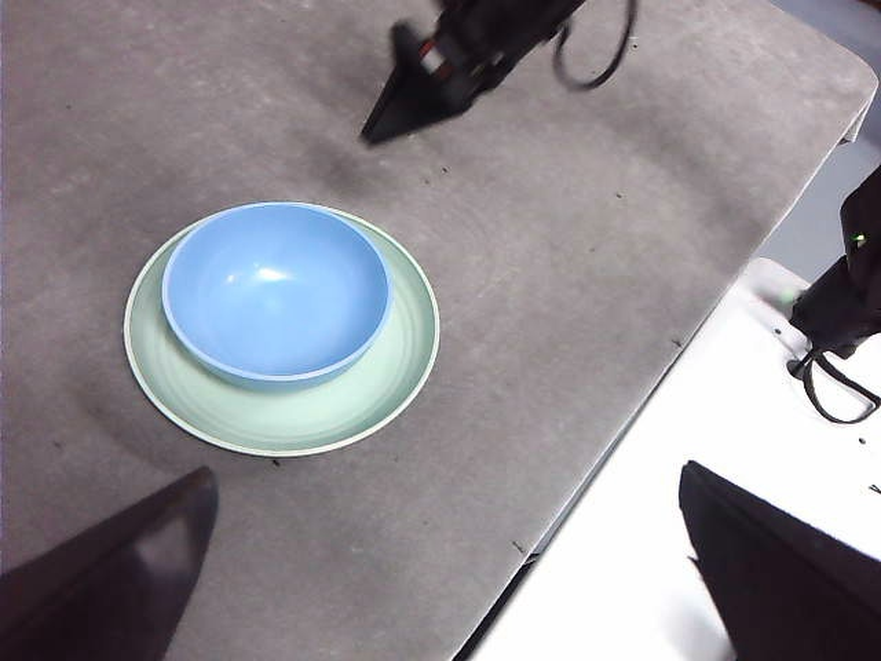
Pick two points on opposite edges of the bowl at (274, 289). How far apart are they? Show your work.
True size ≈ 13.4 cm
Edge pixels: (204, 365), (347, 222)
Size in pixels = √((347 − 204)² + (365 − 222)²) = 202 px
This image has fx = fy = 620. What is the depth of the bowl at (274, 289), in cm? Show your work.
Depth = focal length × true size / size in pixels = 620 × 13.4 / 202 = 41.1 cm
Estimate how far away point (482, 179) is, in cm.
55.8
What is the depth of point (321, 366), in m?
0.409
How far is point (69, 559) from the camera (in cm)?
8.7
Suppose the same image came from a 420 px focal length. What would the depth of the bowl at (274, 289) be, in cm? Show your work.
Depth = focal length × true size / size in pixels = 420 × 13.4 / 202 = 27.9 cm
